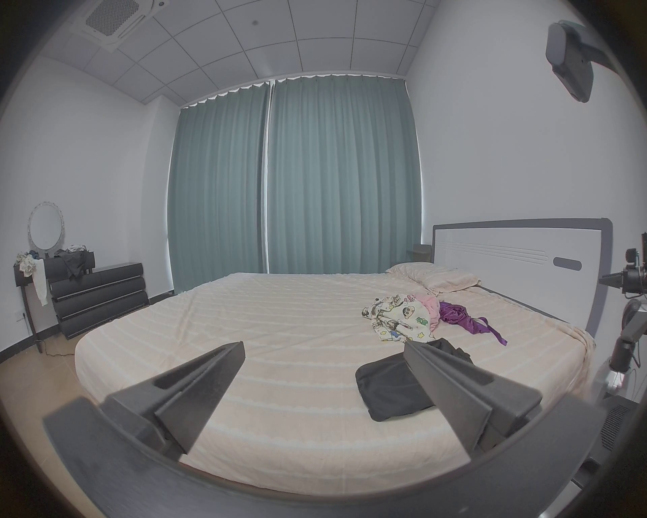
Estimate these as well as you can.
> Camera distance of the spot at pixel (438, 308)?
65.3 centimetres
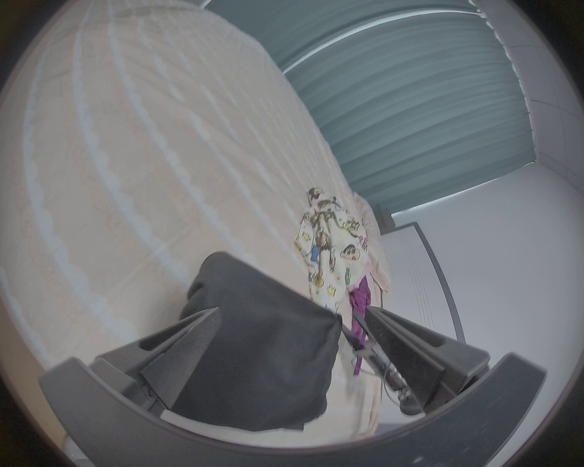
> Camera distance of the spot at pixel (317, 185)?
53.8 centimetres
